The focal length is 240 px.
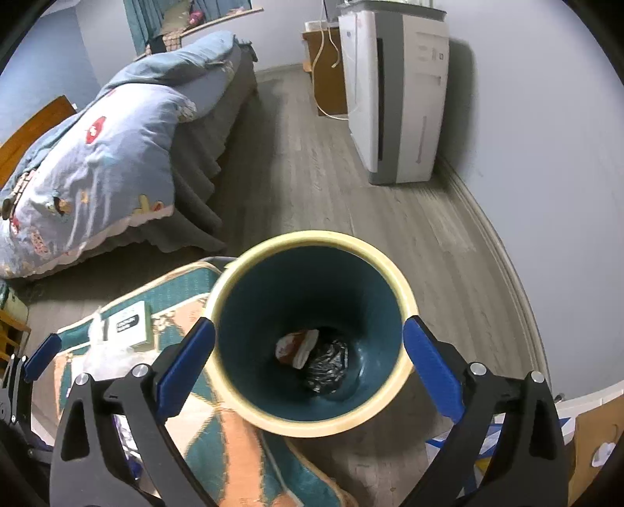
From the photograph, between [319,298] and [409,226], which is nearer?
[319,298]

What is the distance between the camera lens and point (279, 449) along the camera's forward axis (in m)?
0.238

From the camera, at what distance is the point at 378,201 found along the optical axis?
725mm

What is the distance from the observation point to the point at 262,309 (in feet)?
1.265

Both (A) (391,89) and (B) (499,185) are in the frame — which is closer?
(B) (499,185)

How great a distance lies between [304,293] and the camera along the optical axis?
41.6 cm

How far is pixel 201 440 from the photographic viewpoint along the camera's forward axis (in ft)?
0.696

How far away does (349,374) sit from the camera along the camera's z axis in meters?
0.409

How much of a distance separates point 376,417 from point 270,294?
1.084ft

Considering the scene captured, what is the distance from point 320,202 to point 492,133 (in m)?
0.559

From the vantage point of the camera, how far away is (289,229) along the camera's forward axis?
27.71 inches

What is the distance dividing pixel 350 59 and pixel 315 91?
517 mm

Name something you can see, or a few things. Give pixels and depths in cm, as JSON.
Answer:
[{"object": "white-and-black packet", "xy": [129, 322], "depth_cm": 30.0}, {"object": "red-and-white wrapper", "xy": [296, 347], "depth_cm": 45.9}, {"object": "crumpled black plastic bag", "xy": [328, 369], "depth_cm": 42.0}]

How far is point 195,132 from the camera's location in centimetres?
57.7

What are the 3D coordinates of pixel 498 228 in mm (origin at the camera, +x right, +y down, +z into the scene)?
(503, -72, 489)

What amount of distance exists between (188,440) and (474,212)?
0.826 meters

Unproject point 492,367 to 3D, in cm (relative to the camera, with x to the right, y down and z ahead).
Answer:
(42.6, 25.9, 39.0)

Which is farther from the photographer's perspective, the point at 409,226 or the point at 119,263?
the point at 119,263
